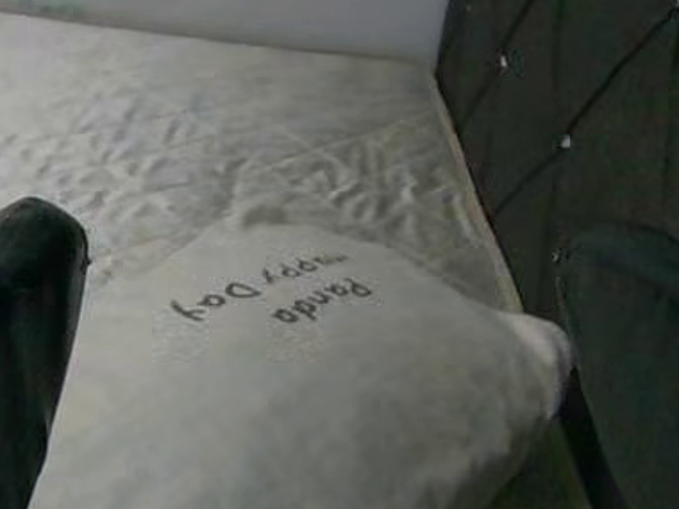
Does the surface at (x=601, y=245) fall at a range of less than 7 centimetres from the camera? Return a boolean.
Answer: False
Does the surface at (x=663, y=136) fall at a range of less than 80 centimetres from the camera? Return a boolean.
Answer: True
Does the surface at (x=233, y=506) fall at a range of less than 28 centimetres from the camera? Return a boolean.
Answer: False
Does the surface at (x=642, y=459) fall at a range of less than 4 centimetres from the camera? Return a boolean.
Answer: False
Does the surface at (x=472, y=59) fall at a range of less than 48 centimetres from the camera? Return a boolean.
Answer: False
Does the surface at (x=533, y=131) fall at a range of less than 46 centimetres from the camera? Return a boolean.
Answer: False
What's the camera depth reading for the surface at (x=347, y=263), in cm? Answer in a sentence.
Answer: The distance between the lens and the surface at (x=347, y=263) is 55.8 centimetres.
